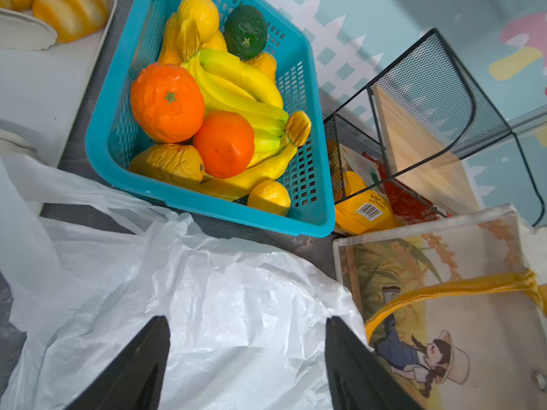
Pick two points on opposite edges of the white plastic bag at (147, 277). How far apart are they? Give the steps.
Physical size ≈ 29.7 cm
Edge pixels: (6, 278), (327, 277)
Size in pixels = √((327 − 6)² + (278 − 277)²) = 321 px
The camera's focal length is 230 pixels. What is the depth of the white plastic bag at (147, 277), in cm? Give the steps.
Depth = focal length × physical size ÷ size in pixels = 230 × 29.7 ÷ 321 = 21.3 cm
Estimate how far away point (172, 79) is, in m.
0.207
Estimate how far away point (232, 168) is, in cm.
26.4
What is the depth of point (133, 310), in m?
0.217
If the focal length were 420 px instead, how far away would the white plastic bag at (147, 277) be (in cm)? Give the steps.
Depth = focal length × physical size ÷ size in pixels = 420 × 29.7 ÷ 321 = 38.9 cm
